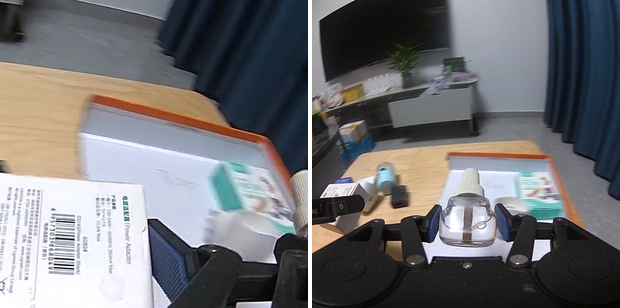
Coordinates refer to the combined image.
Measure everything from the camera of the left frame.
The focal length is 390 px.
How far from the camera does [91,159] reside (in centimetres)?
37.6

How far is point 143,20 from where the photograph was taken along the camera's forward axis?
183.1cm

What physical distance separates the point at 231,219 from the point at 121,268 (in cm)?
20.8

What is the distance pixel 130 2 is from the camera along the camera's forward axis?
1754 mm

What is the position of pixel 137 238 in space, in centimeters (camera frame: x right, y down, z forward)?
(-0.5, 2.8, 13.1)

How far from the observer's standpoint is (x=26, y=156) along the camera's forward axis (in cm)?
34.5

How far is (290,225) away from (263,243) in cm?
10.0

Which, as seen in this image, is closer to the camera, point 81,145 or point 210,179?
point 81,145

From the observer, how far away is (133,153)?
40.9cm

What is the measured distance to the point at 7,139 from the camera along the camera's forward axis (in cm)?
35.1

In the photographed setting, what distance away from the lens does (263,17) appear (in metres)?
1.283

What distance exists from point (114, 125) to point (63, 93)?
9.1cm

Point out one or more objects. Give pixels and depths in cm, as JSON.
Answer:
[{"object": "tray", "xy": [175, 122], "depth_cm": 41.6}, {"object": "white power adapter box", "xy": [47, 248], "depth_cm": 11.9}]

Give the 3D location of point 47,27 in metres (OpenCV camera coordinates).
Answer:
(-0.410, -0.507, 1.468)

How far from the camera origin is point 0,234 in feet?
0.381

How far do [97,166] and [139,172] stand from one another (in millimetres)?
44

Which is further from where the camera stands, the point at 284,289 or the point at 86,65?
the point at 86,65

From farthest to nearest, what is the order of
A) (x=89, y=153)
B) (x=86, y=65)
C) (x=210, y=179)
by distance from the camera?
(x=86, y=65) → (x=210, y=179) → (x=89, y=153)
